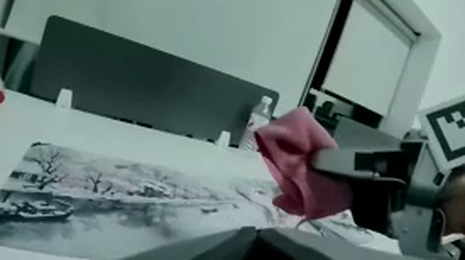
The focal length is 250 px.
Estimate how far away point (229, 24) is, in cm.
101.7
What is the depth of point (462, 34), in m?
1.746
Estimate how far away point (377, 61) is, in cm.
157.7
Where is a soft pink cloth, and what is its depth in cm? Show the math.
Pixel: (295, 137)
Edges: (286, 115), (319, 218)
Apparent size = √((319 - 286)² + (218 - 115)²) = 108 px
Physical size ≈ 12.1 cm
Depth = focal length · physical size / apparent size = 250 · 12.1 / 108 = 28.0 cm
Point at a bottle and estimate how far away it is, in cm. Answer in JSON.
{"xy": [261, 115], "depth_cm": 88.0}
